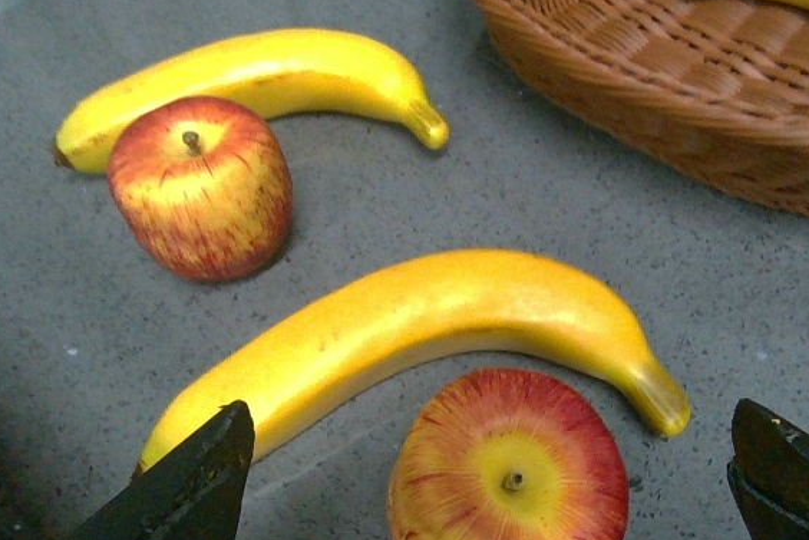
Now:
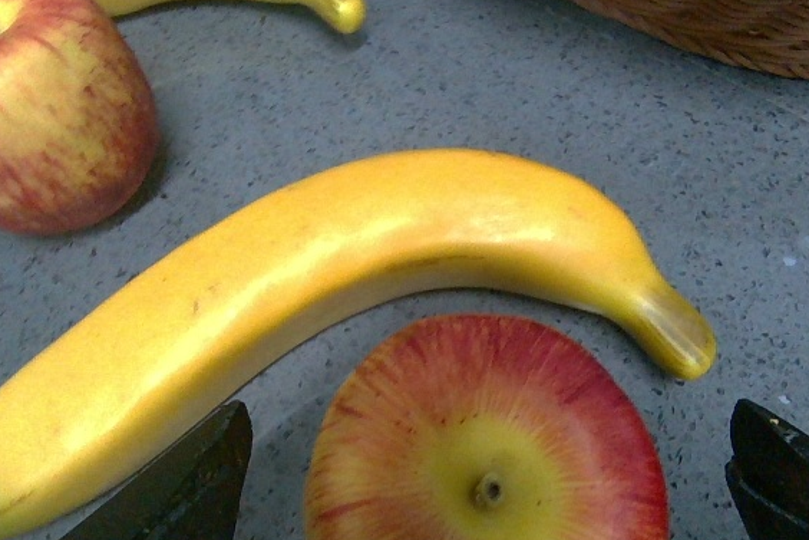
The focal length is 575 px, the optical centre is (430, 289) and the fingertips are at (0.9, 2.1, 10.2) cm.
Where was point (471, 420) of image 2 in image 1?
[507, 435]
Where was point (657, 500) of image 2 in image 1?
[621, 497]
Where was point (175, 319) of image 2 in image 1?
[309, 352]
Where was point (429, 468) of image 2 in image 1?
[479, 461]
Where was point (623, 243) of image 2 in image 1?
[626, 330]
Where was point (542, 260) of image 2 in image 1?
[565, 337]
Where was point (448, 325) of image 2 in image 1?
[497, 374]
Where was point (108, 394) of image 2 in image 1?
[260, 398]
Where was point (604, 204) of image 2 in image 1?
[615, 300]
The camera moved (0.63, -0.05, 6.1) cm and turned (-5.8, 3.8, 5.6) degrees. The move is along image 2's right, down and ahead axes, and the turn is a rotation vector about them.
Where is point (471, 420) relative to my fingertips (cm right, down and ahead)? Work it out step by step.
Same point in image 1: (507, 435)
Lens distortion: small
With the camera's turn undone = (507, 435) rotated by (5.8, -3.8, -5.6) degrees = (478, 368)
Parallax in y = 368 - 420 = -52 px
Pixels from centre = 368 - 289 = 79 px
Depth = (focal length × move down - pixels from centre × move ahead) / parallax = (575 × (-0.05) - 79 × 6.1) / (-52) = (-28.75 - 481.9) / (-52) = -510.65 / (-52) = 9.8 cm
Right of the camera = (x - centre x) × depth / focal length = (471 - 430) × 9.8 / 575 = 0.7 cm
Down from the camera = (y - centre y) × depth / focal length = (420 - 289) × 9.8 / 575 = 2.2 cm
From the fingertips = (right, down, depth) - fingertips = (0.7, 2.2, 9.8) - (0.9, 2.1, 10.2) = (-0.2, 0.1, -0.4) cm
Would the fingertips close on that exact spot? yes
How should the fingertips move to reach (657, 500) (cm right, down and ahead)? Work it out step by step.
Same point in image 1: (621, 497)
Lens distortion: small
With the camera's turn undone = (621, 497) rotated by (5.8, -3.8, -5.6) degrees = (590, 413)
Parallax in y = 413 - 500 = -87 px
Pixels from centre = 413 - 289 = 124 px
Depth = (focal length × move down - pixels from centre × move ahead) / parallax = (575 × (-0.05) - 124 × 6.1) / (-87) = (-28.75 - 756.4) / (-87) = -785.15 / (-87) = 9.0 cm
Right of the camera = (x - centre x) × depth / focal length = (657 - 430) × 9.0 / 575 = 3.6 cm
Down from the camera = (y - centre y) × depth / focal length = (500 - 289) × 9.0 / 575 = 3.3 cm
From the fingertips = (right, down, depth) - fingertips = (3.6, 3.3, 9.0) - (0.9, 2.1, 10.2) = (2.7, 1.2, -1.2) cm
Would the fingertips close on that exact spot? maybe
